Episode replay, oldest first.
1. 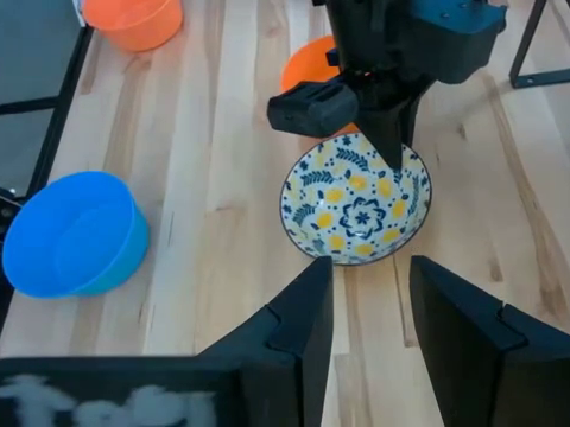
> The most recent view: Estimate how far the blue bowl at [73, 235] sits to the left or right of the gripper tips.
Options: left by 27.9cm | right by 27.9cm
left by 27.9cm
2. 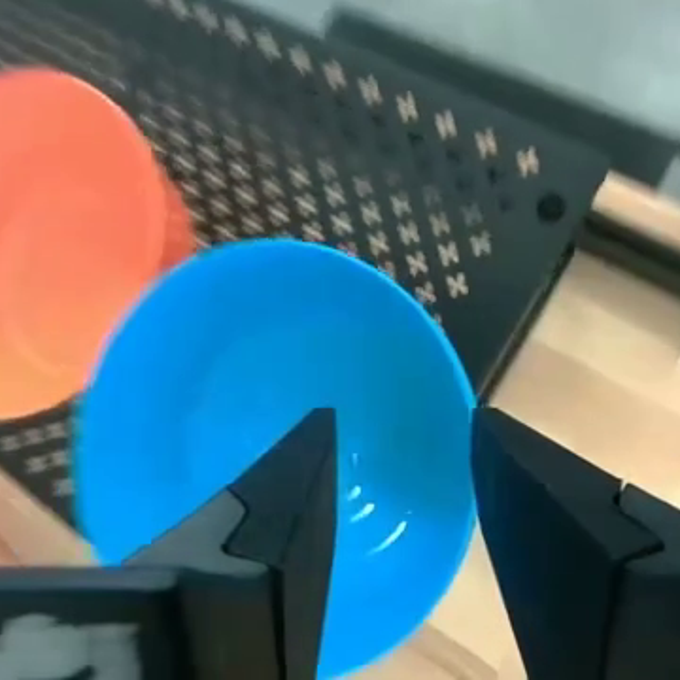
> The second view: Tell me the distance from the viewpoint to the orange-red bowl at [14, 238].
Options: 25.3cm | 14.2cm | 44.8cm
25.3cm
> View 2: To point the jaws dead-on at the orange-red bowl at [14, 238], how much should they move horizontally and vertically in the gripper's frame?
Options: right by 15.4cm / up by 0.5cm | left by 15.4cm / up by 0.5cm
left by 15.4cm / up by 0.5cm
